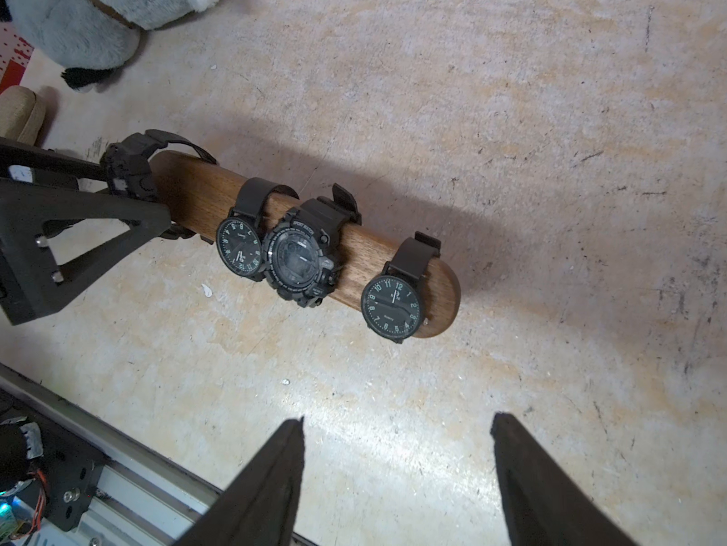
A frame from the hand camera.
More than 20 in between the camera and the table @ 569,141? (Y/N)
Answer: N
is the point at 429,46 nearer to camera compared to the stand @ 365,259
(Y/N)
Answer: N
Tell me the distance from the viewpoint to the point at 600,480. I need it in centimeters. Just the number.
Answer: 21.2
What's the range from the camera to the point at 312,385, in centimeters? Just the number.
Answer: 29.0
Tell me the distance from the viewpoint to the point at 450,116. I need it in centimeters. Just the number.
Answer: 28.4
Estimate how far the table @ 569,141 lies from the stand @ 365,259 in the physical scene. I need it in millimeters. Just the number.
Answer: 209
